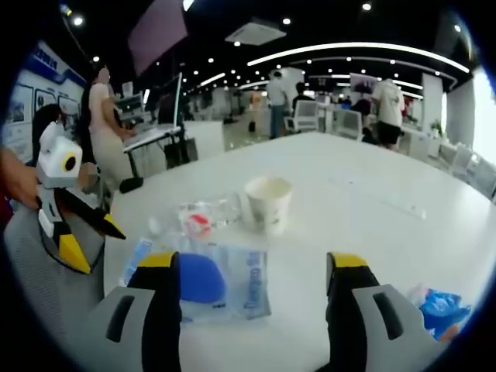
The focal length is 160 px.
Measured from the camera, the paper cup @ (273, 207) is 9 inches away.
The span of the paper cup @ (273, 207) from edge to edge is 2 inches.
